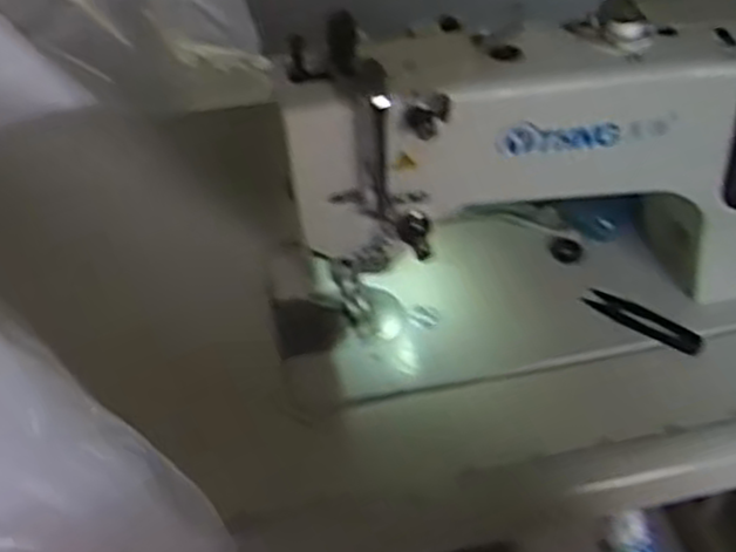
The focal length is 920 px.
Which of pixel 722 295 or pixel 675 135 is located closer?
pixel 675 135

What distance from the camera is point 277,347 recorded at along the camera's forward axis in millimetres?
728

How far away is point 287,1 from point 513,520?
1676 millimetres

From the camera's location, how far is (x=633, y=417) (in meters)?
0.658

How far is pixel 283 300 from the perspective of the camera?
2.548 ft

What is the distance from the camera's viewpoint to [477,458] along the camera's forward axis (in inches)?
25.94

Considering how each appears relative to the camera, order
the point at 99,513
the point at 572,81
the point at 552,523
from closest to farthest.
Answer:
the point at 99,513 < the point at 572,81 < the point at 552,523

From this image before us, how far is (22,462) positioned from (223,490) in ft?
0.690

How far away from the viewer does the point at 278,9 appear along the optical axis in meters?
2.098

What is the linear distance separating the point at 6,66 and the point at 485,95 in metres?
0.648

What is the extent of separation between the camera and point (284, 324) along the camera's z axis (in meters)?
0.768

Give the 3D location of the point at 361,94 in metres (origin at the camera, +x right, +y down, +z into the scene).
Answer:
(-0.004, -0.114, 0.579)

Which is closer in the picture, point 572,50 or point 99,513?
point 99,513

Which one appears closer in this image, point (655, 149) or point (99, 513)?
point (99, 513)

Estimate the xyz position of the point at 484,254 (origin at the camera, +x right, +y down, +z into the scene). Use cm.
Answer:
(10.1, -1.8, 79.3)

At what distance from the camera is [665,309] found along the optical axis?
73.6cm

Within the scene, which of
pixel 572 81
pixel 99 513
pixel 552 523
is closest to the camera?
pixel 99 513

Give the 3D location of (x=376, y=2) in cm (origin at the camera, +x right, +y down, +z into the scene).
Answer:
(1.9, -54.9, 184.9)

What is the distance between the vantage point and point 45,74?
1.048m

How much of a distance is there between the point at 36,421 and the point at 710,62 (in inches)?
18.61

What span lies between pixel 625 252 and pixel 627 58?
0.727 feet

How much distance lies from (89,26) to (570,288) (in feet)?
3.457

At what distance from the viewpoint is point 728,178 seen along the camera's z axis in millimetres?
647
